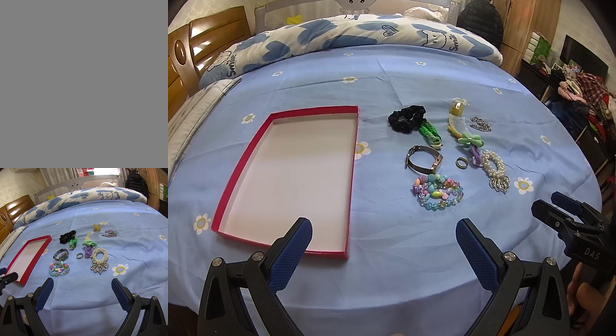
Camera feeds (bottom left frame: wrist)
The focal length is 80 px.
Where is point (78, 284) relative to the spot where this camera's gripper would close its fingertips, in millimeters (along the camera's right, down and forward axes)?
(-11, 41, 69)

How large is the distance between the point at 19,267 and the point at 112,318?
0.428 meters

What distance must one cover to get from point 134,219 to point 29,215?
1.188 meters

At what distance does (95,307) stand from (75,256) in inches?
7.06

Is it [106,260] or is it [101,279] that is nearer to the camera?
[101,279]

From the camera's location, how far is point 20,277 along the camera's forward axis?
25.1 centimetres

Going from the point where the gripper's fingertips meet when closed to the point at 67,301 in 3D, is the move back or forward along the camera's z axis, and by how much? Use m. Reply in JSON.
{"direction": "forward", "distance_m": 0.033}

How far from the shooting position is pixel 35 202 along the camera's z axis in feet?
4.454

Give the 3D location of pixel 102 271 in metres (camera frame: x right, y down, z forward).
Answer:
(0.051, 0.053, 0.211)

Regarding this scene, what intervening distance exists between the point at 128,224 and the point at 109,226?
4.53 inches

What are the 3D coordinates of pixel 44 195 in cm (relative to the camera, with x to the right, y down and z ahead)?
(-89.2, -130.6, 130.6)

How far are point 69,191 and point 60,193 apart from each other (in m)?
0.191

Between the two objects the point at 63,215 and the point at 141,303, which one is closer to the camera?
the point at 141,303

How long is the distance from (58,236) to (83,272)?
0.907 ft

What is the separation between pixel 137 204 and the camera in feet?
2.061

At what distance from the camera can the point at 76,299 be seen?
162mm

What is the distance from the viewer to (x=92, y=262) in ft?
0.799

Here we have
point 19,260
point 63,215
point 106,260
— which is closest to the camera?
point 106,260

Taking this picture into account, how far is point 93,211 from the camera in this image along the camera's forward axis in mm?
579

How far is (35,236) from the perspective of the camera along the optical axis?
1.663 feet

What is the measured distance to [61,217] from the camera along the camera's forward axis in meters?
0.649

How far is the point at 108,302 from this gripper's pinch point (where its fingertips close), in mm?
88

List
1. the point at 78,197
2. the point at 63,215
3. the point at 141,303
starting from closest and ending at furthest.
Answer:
the point at 141,303 < the point at 63,215 < the point at 78,197

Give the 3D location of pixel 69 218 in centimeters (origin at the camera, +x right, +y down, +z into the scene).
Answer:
(-10.6, -26.1, 56.9)

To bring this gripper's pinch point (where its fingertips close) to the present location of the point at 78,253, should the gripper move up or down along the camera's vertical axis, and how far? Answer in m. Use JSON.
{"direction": "up", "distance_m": 0.040}

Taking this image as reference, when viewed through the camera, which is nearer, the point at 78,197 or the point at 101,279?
the point at 101,279

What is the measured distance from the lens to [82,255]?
0.272 metres
